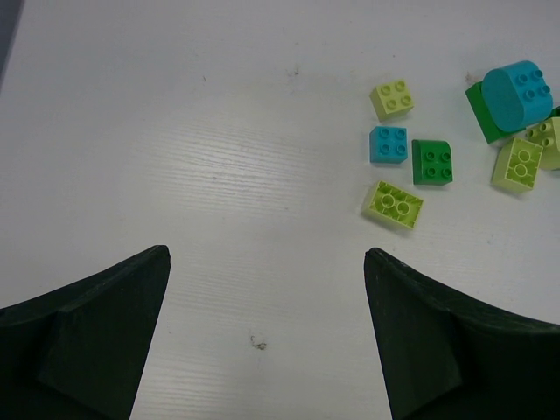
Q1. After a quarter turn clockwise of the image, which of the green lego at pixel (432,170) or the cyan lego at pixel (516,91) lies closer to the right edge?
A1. the cyan lego

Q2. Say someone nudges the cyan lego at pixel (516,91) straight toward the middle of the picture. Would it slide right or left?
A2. left

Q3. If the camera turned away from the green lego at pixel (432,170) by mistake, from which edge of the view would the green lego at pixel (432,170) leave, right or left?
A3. right

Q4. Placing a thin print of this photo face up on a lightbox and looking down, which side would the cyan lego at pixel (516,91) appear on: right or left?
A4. right

